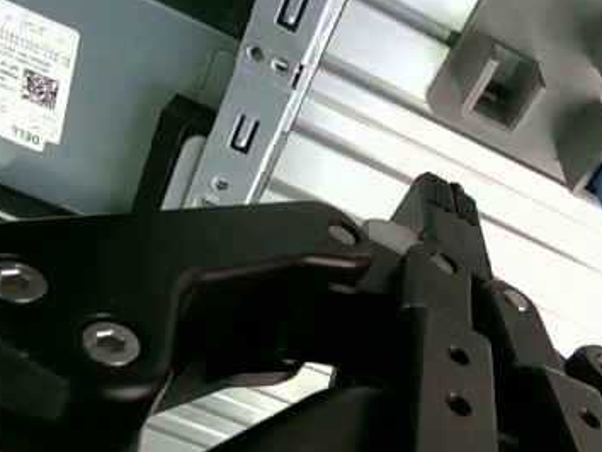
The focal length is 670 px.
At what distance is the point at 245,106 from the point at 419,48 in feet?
0.597

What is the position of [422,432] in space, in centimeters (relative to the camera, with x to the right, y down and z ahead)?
(1.4, 2.4, 7.4)

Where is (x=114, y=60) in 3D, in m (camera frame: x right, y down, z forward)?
(-0.052, -0.047, 0.202)

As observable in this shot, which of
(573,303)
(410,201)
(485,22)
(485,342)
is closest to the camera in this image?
(485,342)

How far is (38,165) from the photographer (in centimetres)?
22.4

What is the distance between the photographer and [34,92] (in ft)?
0.694

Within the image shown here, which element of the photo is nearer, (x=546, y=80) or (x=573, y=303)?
(x=546, y=80)

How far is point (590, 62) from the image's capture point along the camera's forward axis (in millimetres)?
323

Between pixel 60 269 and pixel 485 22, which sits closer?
pixel 60 269

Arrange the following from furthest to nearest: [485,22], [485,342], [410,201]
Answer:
1. [485,22]
2. [410,201]
3. [485,342]

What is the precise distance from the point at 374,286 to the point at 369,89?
262 millimetres

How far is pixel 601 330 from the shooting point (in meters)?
0.411

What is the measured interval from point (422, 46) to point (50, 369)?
303 millimetres

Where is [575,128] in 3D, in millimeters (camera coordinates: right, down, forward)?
(143, -52, 339)

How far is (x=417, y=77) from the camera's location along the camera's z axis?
0.349 metres

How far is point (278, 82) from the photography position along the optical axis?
0.180 meters

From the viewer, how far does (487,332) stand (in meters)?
0.115

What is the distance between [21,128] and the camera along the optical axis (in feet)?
0.717

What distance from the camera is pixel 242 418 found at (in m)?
0.497

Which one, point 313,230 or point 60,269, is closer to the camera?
point 60,269

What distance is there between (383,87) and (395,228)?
0.231 metres

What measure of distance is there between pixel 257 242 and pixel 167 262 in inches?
0.64

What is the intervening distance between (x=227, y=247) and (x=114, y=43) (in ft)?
0.397
